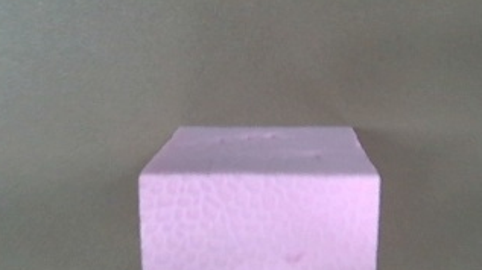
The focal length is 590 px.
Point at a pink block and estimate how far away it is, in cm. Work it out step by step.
Location: (259, 217)
Opposite edges: (142, 261), (374, 261)
Apparent span = 374 − 142 = 232 px
Real span ≈ 5.5 cm
Distance = focal length × real span / apparent span = 590 × 5.5 / 232 = 14.0 cm
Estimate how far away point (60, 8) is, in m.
0.201
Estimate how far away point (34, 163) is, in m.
0.212
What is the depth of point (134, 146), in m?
0.209
